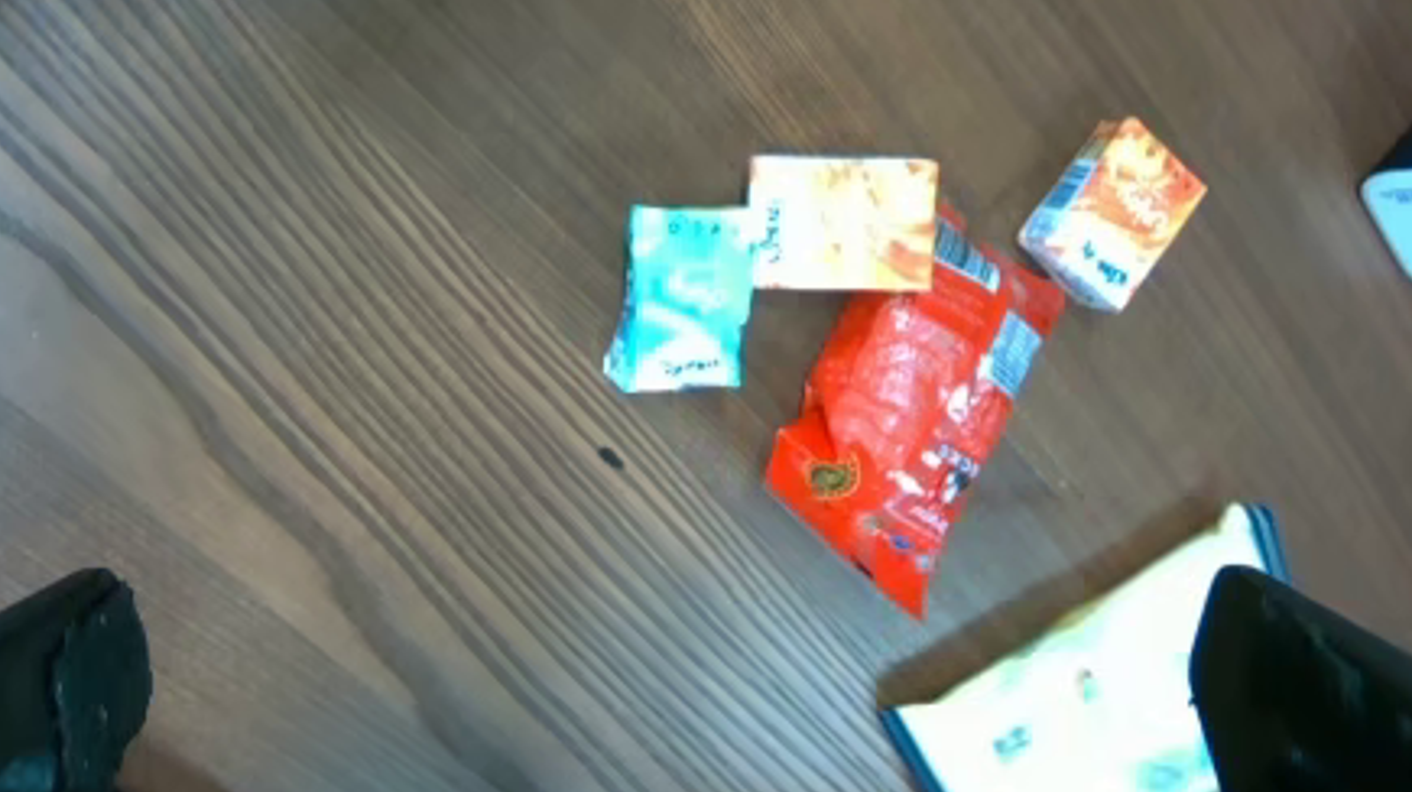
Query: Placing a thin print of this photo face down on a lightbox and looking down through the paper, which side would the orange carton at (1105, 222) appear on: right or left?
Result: left
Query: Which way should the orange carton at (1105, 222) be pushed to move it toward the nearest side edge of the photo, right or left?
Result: right
